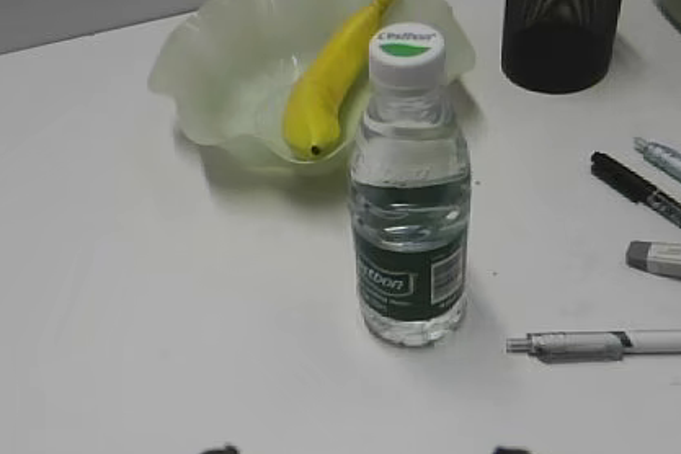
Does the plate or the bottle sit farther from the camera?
The plate.

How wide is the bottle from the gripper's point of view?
Around 5.4 cm.

